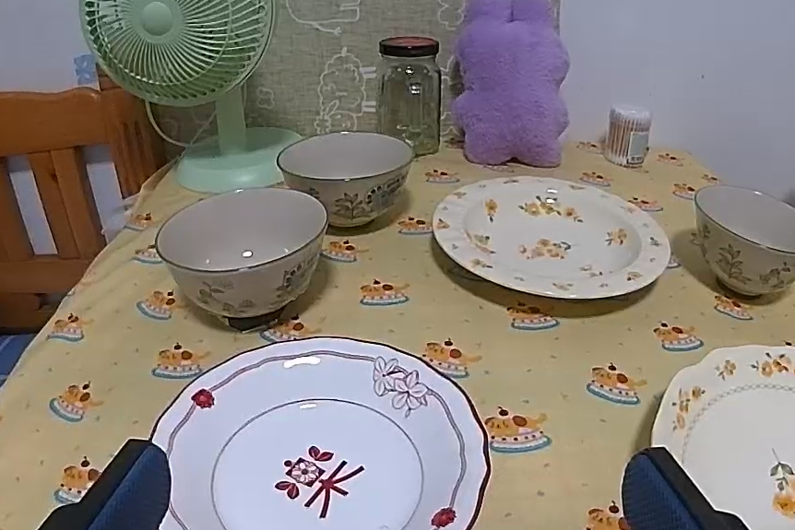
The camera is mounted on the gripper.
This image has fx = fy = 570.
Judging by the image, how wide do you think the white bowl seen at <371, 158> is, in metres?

0.103 metres.

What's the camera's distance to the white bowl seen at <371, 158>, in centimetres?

55.4 centimetres.

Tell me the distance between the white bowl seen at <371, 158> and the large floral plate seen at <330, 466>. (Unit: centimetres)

34.1 centimetres.

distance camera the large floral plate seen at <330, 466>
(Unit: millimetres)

298 millimetres.

